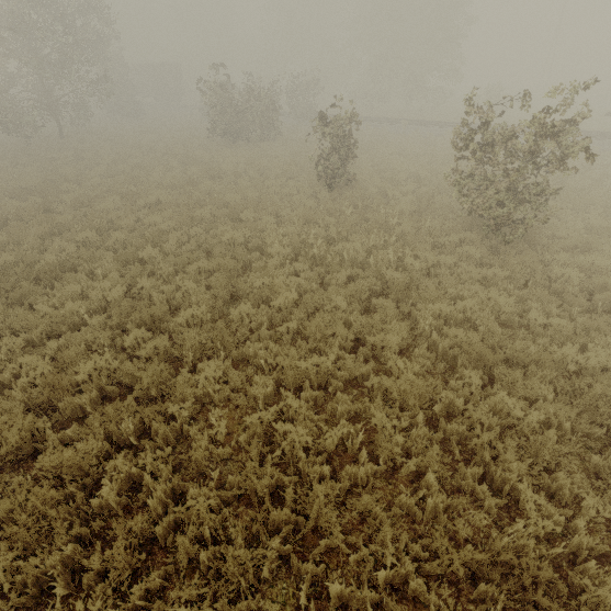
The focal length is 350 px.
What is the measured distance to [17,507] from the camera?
3.93 meters

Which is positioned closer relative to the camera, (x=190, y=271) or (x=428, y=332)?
(x=428, y=332)

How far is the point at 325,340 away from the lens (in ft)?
22.2

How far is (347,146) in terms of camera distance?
13802 millimetres

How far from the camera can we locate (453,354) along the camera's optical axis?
6.47 meters

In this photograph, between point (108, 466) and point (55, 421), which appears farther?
point (55, 421)

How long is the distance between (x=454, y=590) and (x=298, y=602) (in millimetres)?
1645

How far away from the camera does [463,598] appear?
3669 mm

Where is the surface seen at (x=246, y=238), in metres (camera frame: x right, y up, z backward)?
(-1.84, 2.06, -10.78)

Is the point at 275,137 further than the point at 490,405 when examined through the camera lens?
Yes

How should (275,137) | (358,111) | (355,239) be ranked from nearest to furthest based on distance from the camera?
1. (355,239)
2. (275,137)
3. (358,111)

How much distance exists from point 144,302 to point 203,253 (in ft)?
8.43

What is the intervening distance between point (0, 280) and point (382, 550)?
10.4 m

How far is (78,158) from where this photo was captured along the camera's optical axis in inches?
836

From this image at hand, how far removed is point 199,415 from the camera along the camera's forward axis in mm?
5484

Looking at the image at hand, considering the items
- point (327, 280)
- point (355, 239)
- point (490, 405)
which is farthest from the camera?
point (355, 239)

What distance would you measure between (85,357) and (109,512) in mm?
2941

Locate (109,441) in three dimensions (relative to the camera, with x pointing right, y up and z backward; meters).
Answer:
(-2.98, -2.06, -5.21)

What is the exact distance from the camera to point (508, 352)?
20.9 feet

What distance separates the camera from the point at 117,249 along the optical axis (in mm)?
10566

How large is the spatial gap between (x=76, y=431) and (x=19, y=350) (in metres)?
2.57
